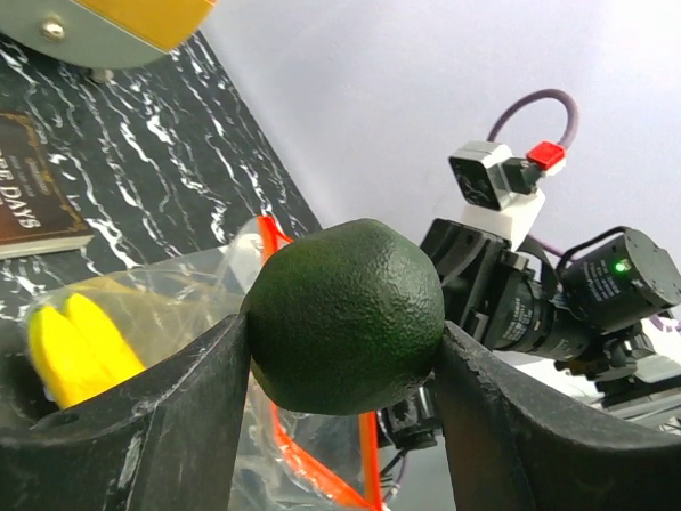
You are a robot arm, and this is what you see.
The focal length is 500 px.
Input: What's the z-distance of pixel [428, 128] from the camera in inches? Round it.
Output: Approximately 31 inches.
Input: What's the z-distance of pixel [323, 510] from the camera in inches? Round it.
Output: Approximately 12 inches.
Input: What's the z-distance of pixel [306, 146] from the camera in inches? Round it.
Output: Approximately 34 inches.
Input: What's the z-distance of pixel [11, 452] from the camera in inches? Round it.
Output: Approximately 2 inches.
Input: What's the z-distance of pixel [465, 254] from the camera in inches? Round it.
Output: Approximately 12 inches.
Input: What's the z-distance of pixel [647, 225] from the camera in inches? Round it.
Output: Approximately 28 inches.
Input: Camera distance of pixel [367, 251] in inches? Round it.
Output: It's roughly 5 inches from the lens.
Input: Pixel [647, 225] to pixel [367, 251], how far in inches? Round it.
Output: It comes to 29 inches.
